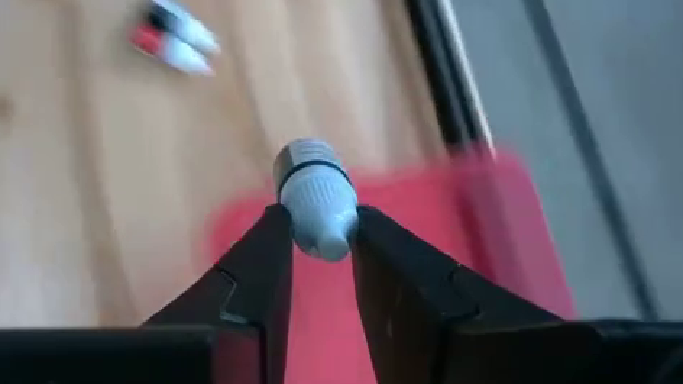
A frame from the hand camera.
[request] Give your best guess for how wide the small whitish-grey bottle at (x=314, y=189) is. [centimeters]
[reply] 1.6 cm
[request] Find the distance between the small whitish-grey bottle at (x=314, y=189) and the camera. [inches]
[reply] 4.1 in
